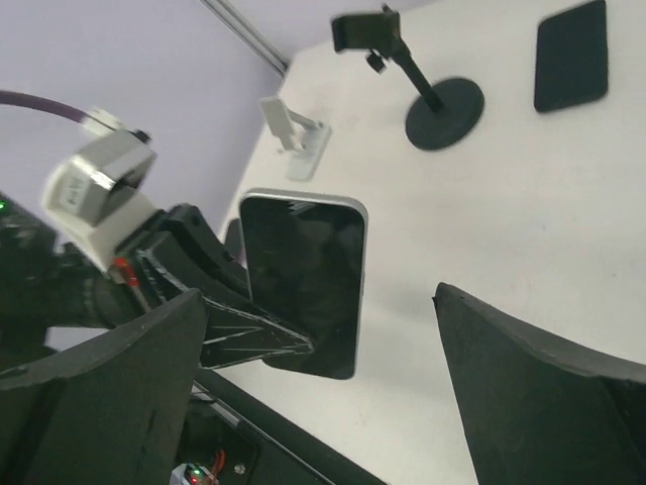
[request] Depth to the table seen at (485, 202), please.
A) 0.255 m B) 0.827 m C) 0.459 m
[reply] C
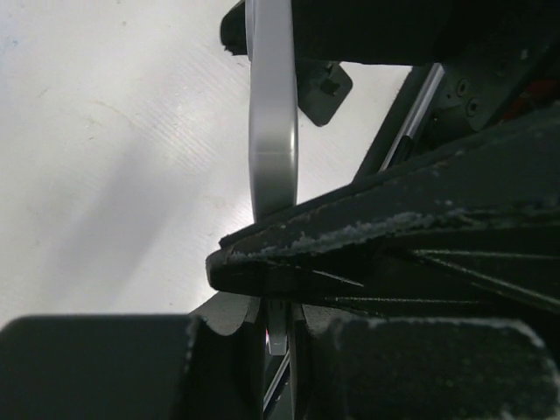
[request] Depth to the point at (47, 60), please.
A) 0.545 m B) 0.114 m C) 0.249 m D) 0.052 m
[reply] C
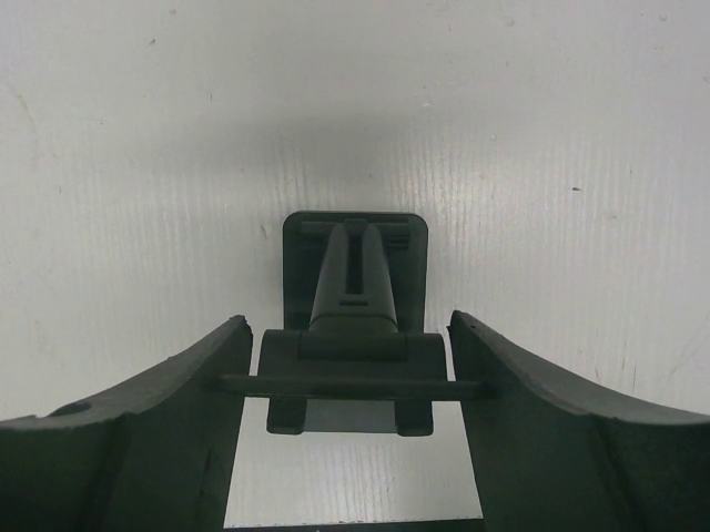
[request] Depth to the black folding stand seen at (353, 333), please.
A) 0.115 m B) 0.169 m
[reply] A
